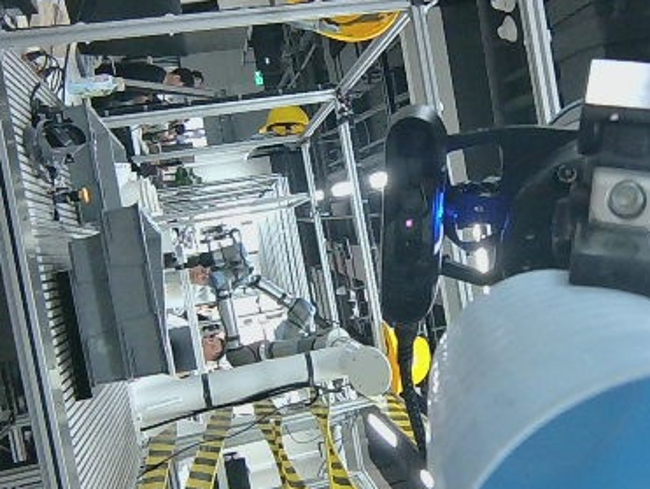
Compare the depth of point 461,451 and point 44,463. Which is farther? point 44,463
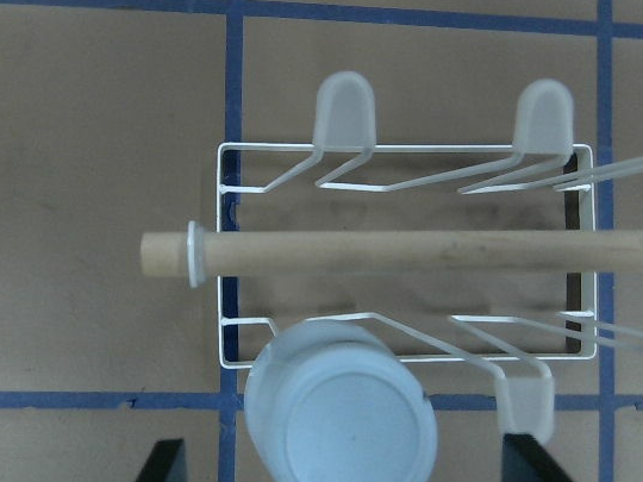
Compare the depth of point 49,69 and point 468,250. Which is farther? point 49,69
